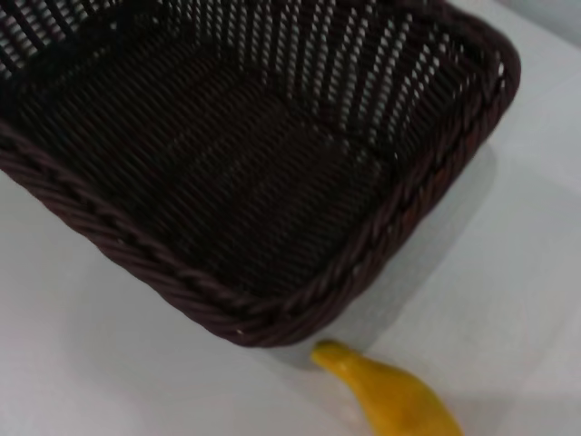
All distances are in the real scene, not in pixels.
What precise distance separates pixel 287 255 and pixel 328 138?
99mm

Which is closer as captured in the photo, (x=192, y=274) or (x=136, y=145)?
(x=192, y=274)

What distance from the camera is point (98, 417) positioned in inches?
12.20

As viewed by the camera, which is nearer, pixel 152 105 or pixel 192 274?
pixel 192 274

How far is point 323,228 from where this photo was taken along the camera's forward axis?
14.15 inches

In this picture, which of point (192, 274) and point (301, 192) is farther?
point (301, 192)

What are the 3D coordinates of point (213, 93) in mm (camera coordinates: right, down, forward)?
(-62, -94, 410)

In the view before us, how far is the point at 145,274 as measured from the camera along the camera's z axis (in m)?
0.248

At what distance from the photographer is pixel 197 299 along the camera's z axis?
0.241 meters

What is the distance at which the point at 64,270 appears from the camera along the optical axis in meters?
0.355

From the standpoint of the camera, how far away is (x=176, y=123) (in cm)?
39.4

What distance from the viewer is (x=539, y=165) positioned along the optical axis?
0.399 metres

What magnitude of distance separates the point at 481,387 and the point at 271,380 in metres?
0.121

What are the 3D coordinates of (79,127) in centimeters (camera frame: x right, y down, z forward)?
(-15.2, -6.4, 38.7)

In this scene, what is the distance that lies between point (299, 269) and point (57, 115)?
20.5 centimetres

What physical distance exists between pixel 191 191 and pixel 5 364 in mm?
150

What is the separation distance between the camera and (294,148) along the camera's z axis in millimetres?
388

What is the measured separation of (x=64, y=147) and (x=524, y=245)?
1.033 ft

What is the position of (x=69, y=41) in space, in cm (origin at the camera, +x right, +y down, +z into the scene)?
(-16.9, -13.2, 41.3)

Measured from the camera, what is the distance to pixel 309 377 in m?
0.327
